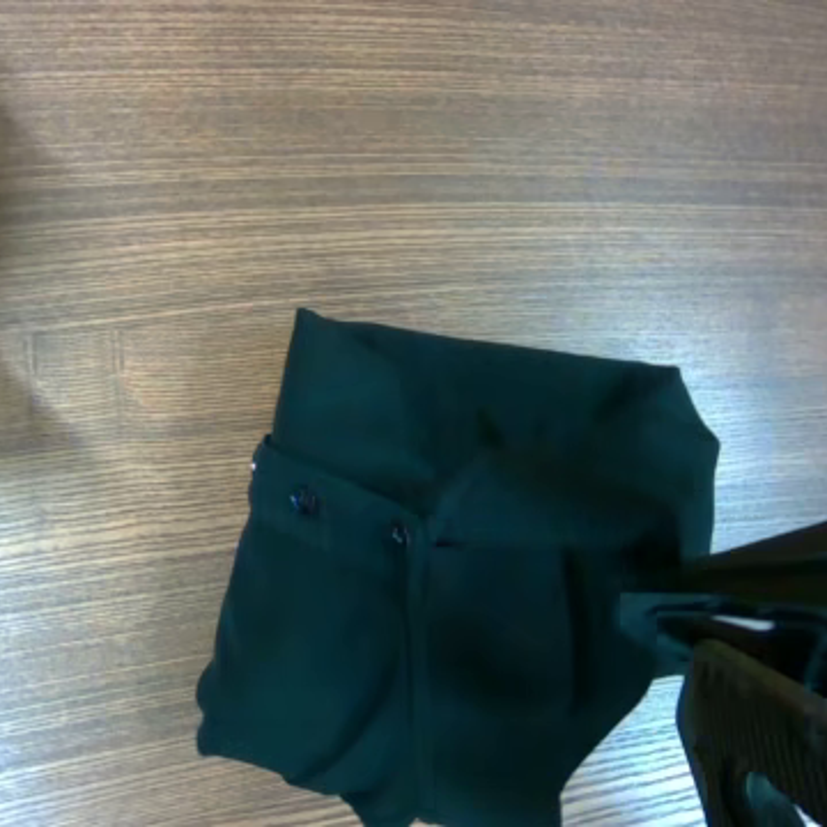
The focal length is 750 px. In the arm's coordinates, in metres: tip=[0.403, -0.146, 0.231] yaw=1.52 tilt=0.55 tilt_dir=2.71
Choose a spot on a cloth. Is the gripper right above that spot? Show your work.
Cloth: pixel (481, 481)
Spot straight below the gripper: (202, 519)
Gap right in the picture: about 0.094 m
Gap up in the picture: about 0.020 m
Picture right, in the arm's axes = (cos(yaw), sin(yaw)) = (cos(1.52), sin(1.52)) = (0.051, 0.999)
Picture up, in the arm's axes = (-sin(yaw), cos(yaw)) = (-0.999, 0.051)
Move = gap right * picture right + gap up * picture up = 0.094 * (0.051, 0.999) + 0.020 * (-0.999, 0.051) = (-0.015, 0.095) m
New position = tip + move = (0.403, -0.146) + (-0.015, 0.095) = (0.388, -0.051) m
Distance to move = sqrt((-0.015)^2 + 0.095^2) = 0.096 m
Lined up (within 0.02 m)? 0.096 >= 0.02, so no
